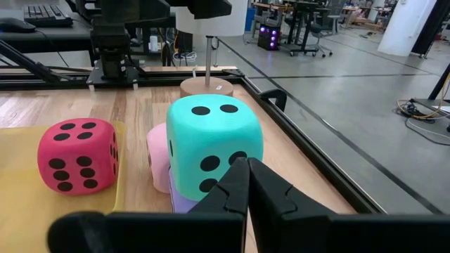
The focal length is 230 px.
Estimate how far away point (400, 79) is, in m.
3.665
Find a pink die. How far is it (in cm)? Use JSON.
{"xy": [77, 151], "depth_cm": 27.3}
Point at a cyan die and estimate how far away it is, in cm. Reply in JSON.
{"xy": [214, 133], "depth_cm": 18.3}
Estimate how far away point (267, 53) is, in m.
4.409
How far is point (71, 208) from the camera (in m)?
0.290
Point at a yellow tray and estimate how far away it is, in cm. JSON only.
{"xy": [33, 206], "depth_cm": 28.8}
